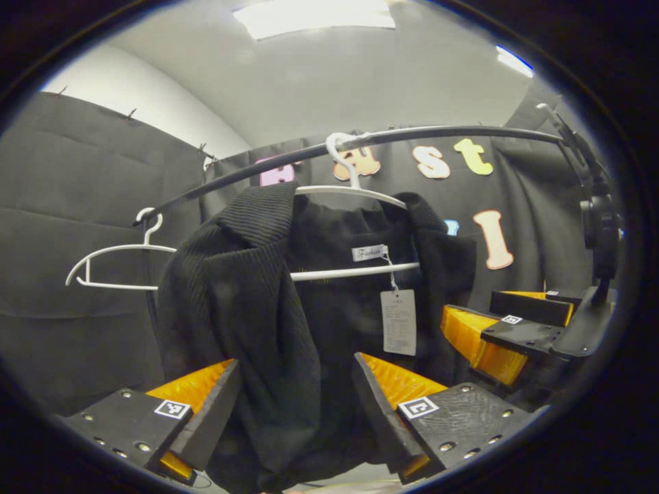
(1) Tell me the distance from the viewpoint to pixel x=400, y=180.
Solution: Looks like 0.974 metres.
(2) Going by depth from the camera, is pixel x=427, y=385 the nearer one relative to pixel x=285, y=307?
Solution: yes
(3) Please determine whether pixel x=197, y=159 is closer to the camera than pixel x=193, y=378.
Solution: no
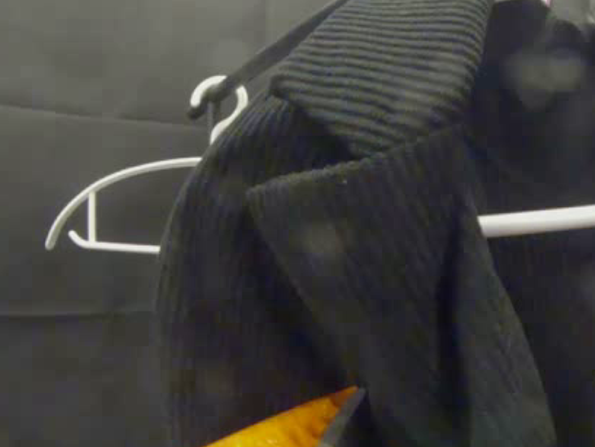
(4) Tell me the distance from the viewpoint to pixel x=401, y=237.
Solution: Looks like 0.102 metres.
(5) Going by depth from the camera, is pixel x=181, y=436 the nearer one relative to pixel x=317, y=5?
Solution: yes
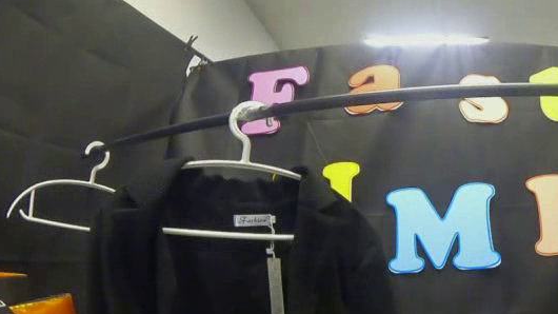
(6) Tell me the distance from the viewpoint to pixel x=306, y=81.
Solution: Looks like 1.339 metres.
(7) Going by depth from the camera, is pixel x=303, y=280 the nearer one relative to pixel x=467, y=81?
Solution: yes
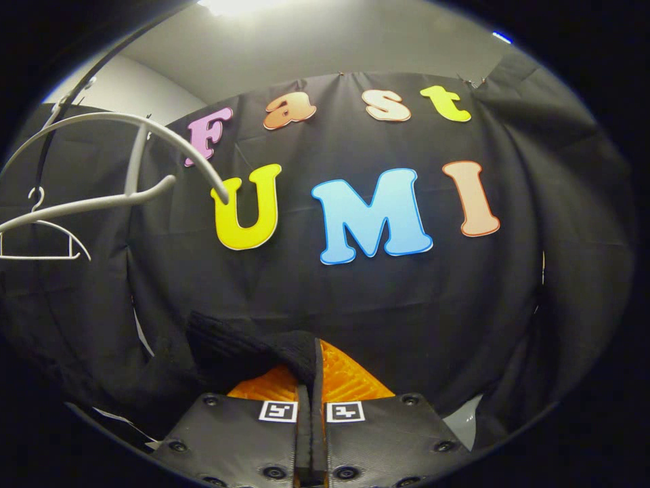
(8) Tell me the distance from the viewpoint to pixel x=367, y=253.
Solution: Looks like 0.629 metres.
